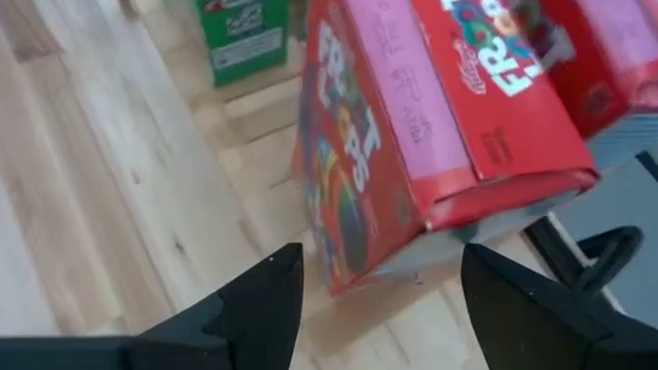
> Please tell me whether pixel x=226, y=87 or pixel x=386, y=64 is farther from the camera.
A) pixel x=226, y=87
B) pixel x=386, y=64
A) pixel x=226, y=87
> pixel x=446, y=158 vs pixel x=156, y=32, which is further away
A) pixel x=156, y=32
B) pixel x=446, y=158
A) pixel x=156, y=32
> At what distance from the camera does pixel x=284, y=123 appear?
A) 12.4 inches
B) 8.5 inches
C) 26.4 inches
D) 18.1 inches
B) 8.5 inches
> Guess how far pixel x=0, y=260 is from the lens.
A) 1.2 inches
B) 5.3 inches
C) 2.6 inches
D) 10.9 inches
D) 10.9 inches
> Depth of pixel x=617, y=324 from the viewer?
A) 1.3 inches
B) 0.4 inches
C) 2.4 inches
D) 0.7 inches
C) 2.4 inches
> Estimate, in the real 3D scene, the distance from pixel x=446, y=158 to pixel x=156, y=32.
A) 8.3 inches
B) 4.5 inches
A) 8.3 inches
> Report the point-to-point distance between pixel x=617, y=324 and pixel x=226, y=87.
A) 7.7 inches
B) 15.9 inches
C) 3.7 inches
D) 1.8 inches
A) 7.7 inches
